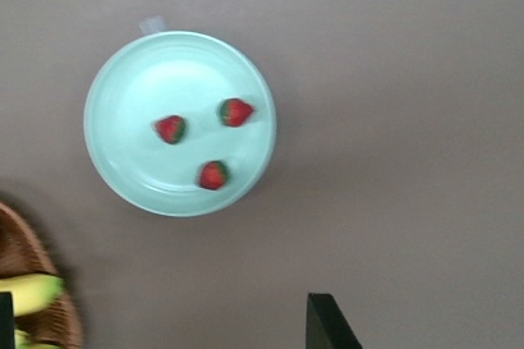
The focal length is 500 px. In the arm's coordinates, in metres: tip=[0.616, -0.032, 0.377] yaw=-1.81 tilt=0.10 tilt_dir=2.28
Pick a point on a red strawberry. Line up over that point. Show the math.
Red strawberry: at (170, 129)
Spot straight below the gripper: (204, 114)
Error right in the picture: about -0.034 m
Error up in the picture: about -0.011 m
Picture right, in the arm's axes = (cos(yaw), sin(yaw)) = (cos(-1.81), sin(-1.81)) = (-0.237, -0.972)
Picture up, in the arm's axes = (-sin(yaw), cos(yaw)) = (0.972, -0.237)
Move = error right * picture right + error up * picture up = -0.034 * (-0.237, -0.972) + (-0.011) * (0.972, -0.237) = (-0.003, 0.036) m
New position = tip + move = (0.616, -0.032) + (-0.003, 0.036) = (0.613, 0.004) m
Distance to move = sqrt((-0.003)^2 + 0.036^2) = 0.036 m
Already lined up (within 0.02 m)? 0.036 >= 0.02, so no
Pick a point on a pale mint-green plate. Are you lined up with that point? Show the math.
Pale mint-green plate: at (168, 73)
Spot straight below the gripper: (204, 114)
Error right in the picture: about -0.038 m
Error up in the picture: about 0.044 m
Picture right, in the arm's axes = (cos(yaw), sin(yaw)) = (cos(-1.81), sin(-1.81)) = (-0.237, -0.972)
Picture up, in the arm's axes = (-sin(yaw), cos(yaw)) = (0.972, -0.237)
Move = error right * picture right + error up * picture up = -0.038 * (-0.237, -0.972) + 0.044 * (0.972, -0.237) = (0.052, 0.027) m
New position = tip + move = (0.616, -0.032) + (0.052, 0.027) = (0.668, -0.005) m
Distance to move = sqrt(0.052^2 + 0.027^2) = 0.059 m
Lined up (within 0.02 m)? 0.059 >= 0.02, so no
